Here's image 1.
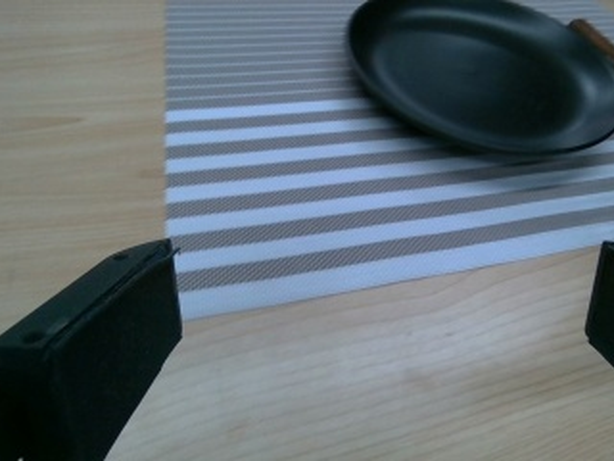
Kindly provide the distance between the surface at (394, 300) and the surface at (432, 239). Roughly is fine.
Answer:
Roughly 5 centimetres
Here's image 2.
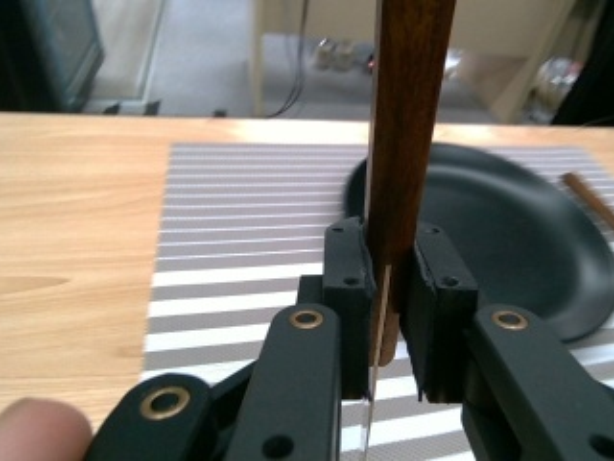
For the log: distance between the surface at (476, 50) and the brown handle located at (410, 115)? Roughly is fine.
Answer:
Roughly 182 centimetres
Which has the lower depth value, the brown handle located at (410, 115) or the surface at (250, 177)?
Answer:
The brown handle located at (410, 115)
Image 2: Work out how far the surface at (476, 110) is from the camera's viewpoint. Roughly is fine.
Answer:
Roughly 204 centimetres
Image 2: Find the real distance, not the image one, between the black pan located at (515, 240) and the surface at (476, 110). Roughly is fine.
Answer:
Roughly 195 centimetres
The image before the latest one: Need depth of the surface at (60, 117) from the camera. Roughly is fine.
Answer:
Roughly 28 centimetres
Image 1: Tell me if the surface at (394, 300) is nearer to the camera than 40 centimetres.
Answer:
Yes
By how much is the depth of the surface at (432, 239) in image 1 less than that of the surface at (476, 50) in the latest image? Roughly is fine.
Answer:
138 centimetres
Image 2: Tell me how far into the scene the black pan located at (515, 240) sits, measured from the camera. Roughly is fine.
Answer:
Roughly 32 centimetres
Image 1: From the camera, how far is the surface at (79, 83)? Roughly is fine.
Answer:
Roughly 30 centimetres
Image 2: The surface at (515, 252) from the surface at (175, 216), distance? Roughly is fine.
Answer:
Roughly 26 centimetres
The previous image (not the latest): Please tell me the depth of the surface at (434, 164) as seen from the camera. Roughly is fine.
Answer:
Roughly 26 centimetres
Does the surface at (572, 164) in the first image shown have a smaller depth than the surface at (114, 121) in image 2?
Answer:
Yes
